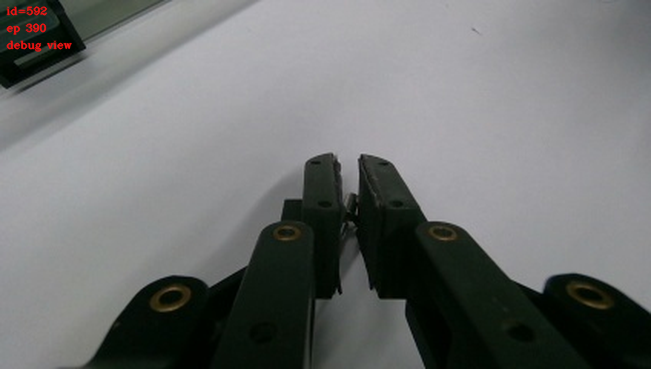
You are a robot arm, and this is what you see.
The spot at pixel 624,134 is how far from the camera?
Approx. 15 cm.
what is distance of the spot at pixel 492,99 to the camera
Approx. 14 cm.
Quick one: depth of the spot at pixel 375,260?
Approx. 8 cm.
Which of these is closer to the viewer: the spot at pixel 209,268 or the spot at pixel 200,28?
The spot at pixel 209,268.
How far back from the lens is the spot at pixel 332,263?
Approx. 8 cm.
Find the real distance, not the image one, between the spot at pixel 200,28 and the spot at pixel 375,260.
Approx. 11 cm.
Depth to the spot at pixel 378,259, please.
Approx. 8 cm.
